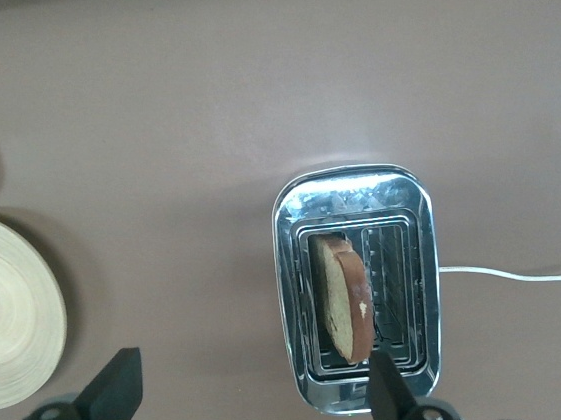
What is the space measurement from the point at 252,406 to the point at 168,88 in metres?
0.484

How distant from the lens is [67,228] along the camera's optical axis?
1.861 ft

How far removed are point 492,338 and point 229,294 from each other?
0.390 meters

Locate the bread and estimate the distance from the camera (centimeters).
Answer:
[345, 301], 32.4 centimeters

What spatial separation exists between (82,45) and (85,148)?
139mm

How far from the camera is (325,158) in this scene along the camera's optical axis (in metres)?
0.534

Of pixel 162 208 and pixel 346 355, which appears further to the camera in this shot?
pixel 162 208

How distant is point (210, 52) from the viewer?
52.5 centimetres

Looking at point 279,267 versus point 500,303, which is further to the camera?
point 500,303

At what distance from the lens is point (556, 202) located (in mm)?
526

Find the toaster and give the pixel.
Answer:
(403, 191)

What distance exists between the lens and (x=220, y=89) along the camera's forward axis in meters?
0.531

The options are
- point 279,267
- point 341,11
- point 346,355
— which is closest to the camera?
point 346,355

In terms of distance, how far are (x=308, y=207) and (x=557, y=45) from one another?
421 mm

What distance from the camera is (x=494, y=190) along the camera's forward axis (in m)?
0.528

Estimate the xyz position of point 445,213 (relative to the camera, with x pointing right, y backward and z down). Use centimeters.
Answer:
(23.0, -53.5, 0.5)

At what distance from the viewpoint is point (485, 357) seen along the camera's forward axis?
1.828ft

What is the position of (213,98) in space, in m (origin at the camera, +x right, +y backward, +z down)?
(-0.092, -0.532, -0.152)

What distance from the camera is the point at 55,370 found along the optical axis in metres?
0.597
